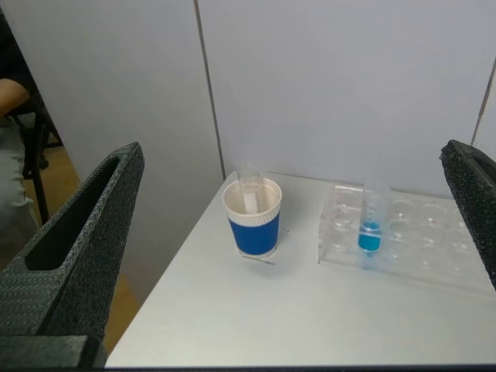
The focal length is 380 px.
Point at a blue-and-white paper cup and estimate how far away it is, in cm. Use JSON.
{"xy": [253, 226], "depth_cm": 50.0}
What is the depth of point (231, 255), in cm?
56.7
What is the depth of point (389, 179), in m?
0.622
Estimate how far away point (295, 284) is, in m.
0.515
